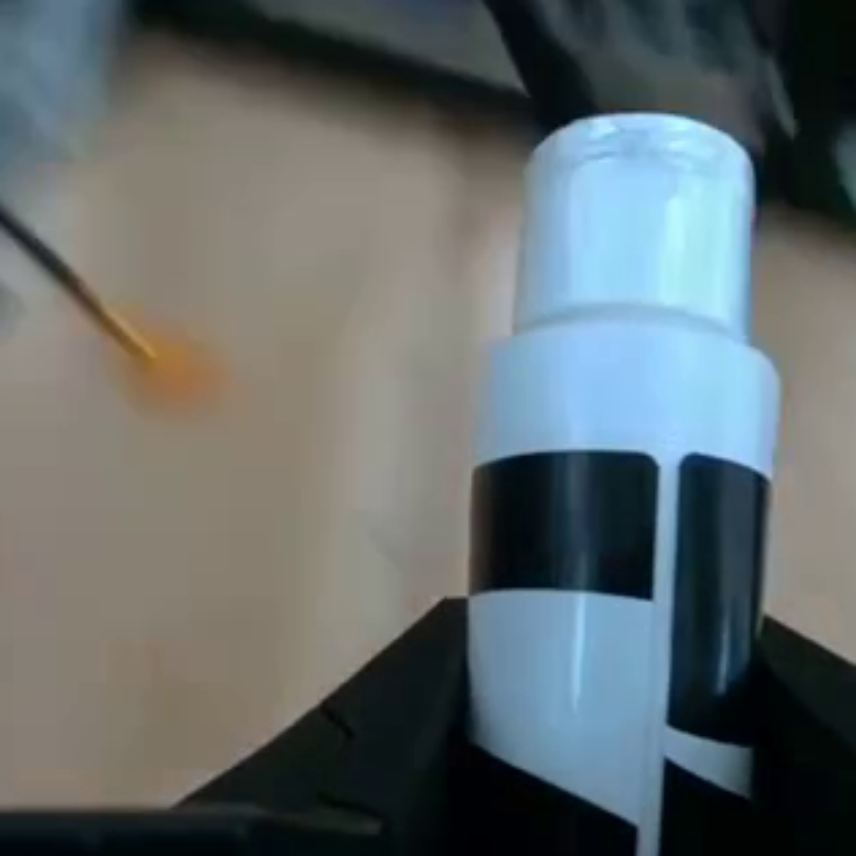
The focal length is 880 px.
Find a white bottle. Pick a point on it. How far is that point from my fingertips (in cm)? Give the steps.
Where the fingertips would meet: pixel (579, 629), depth ≈ 10.9 cm
White bottle: pixel (624, 505), depth ≈ 8.1 cm
Forward = object depth − fingertip depth = 8.1 − 10.9 = -2.8 cm
Right of the fingertips ≈ 0.1 cm
Down from the fingertips ≈ -1.6 cm
Total distance = √(forward² + right² + down²) = √((-2.8)² + 0.1² + (-1.6)²) = 3.2 cm
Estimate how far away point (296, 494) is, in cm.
25.4
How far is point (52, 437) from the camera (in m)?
0.24
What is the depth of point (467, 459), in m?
0.29
